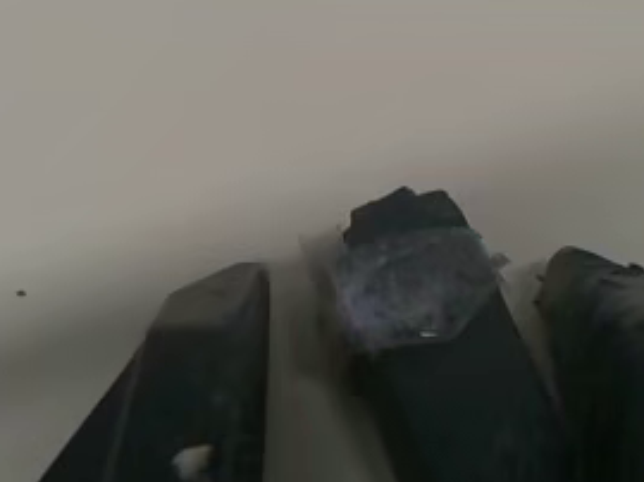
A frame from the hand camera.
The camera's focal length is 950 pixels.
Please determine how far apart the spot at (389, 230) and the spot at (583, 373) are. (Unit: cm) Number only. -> 2.6
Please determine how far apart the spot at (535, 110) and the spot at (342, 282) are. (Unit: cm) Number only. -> 3.8
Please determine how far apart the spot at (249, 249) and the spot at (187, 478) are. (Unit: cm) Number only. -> 4.2
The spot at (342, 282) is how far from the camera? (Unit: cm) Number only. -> 9.7
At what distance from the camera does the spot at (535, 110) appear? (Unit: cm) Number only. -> 11.8
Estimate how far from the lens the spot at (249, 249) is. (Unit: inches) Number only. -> 4.3
